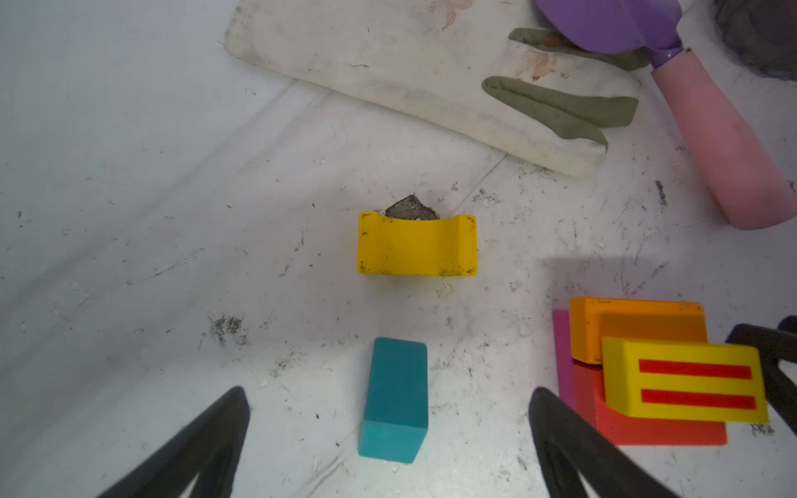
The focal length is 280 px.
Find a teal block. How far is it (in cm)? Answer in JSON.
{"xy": [397, 401], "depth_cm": 13.3}
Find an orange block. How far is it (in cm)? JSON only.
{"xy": [629, 318], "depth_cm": 13.2}
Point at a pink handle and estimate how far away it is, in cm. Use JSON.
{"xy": [710, 116], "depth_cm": 15.1}
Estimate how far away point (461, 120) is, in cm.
16.8
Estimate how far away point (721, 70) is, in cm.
18.5
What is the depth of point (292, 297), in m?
0.16
